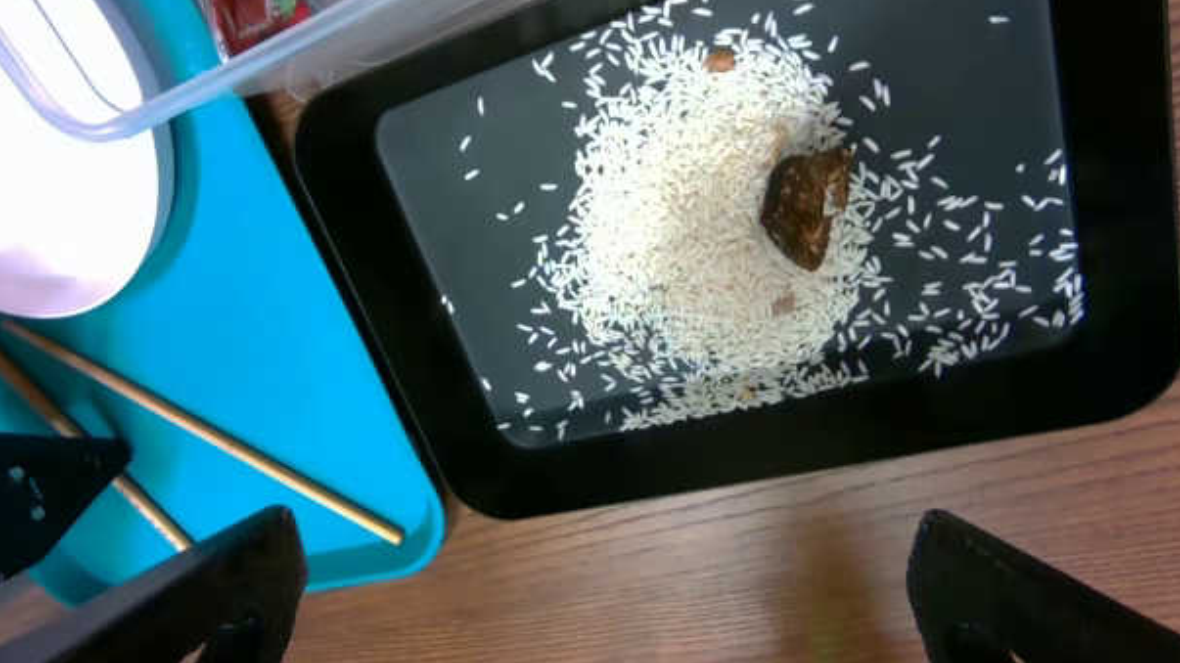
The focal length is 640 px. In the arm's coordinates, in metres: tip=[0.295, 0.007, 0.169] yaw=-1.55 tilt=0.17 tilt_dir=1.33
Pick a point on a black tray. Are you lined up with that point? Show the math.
Black tray: at (1089, 374)
Where the gripper would land: (677, 237)
Gap right in the image ≈ 0.155 m
Gap up in the image ≈ -0.042 m
Image right, in the arm's axes = (cos(yaw), sin(yaw)) = (cos(-1.55), sin(-1.55)) = (0.021, -1.000)
Image up, in the arm's axes = (-sin(yaw), cos(yaw)) = (1.000, 0.021)
Move = gap right × image right + gap up × image up = 0.155 × (0.021, -1.000) + (-0.042) × (1.000, 0.021) = (-0.039, -0.156) m
Goal = tip + move = (0.295, 0.007) + (-0.039, -0.156) = (0.256, -0.149) m
Length of the move = √((-0.039)² + (-0.156)²) = 0.161 m
Lined up (within 0.02 m)? 0.161 ≥ 0.02, so no
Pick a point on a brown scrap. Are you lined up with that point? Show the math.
Brown scrap: at (811, 178)
Where the gripper would land: (677, 237)
Gap right in the image ≈ 0.046 m
Gap up in the image ≈ 0.028 m
Image right, in the arm's axes = (cos(yaw), sin(yaw)) = (cos(-1.55), sin(-1.55)) = (0.021, -1.000)
Image up, in the arm's axes = (-sin(yaw), cos(yaw)) = (1.000, 0.021)
Move = gap right × image right + gap up × image up = 0.046 × (0.021, -1.000) + 0.028 × (1.000, 0.021) = (0.029, -0.045) m
Goal = tip + move = (0.295, 0.007) + (0.029, -0.045) = (0.324, -0.038) m
Length of the move = √(0.029² + (-0.045)²) = 0.054 m
Lined up (within 0.02 m)? 0.054 ≥ 0.02, so no
